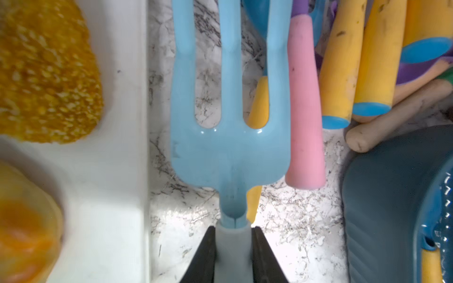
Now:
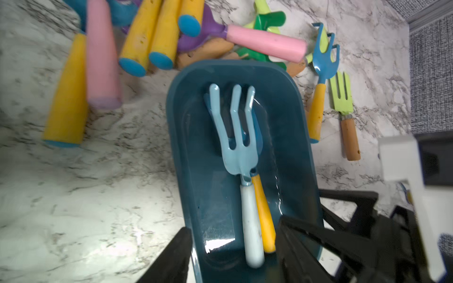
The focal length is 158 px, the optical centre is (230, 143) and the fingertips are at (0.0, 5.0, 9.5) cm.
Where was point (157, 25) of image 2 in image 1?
[372, 50]
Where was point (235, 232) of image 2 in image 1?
out of view
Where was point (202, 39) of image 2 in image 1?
[426, 67]
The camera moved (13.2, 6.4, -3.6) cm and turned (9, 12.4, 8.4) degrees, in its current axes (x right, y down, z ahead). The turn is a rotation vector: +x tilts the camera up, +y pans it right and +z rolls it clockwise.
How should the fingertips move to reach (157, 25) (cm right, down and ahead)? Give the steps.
In image 1: (372, 50)
Lens distortion: small
Corrected for the turn = (372, 50) rotated by (-9, -12.4, -8.4) degrees = (302, 77)
Parallax in x = 302 − 157 = 145 px
Pixels from centre = 302 − 230 = 72 px
Depth = (focal length × move right − pixels from centre × move ahead) / parallax = (158 × 13.2 − 72 × (-3.6)) / 145 = (2085.6 − (-259.2)) / 145 = 2344.8 / 145 = 16.2 cm
Right of the camera ≈ -7.5 cm
Down from the camera ≈ -11.4 cm
Offset = (right, down, depth) − fingertips = (-7.5, -11.4, 16.2) − (0.0, 5.0, 9.5) = (-7.5, -16.4, 6.7) cm
Between the fingers? no
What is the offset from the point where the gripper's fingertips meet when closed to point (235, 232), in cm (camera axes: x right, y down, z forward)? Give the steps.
In image 1: out of view, so can't triangulate
Estimated depth ≈ 20.8 cm
Right of the camera ≈ 0.6 cm
Down from the camera ≈ 10.9 cm
Offset = (right, down, depth) − fingertips = (0.6, 10.9, 20.8) − (0.0, 5.0, 9.5) = (0.6, 5.9, 11.3) cm
Between the fingers? no
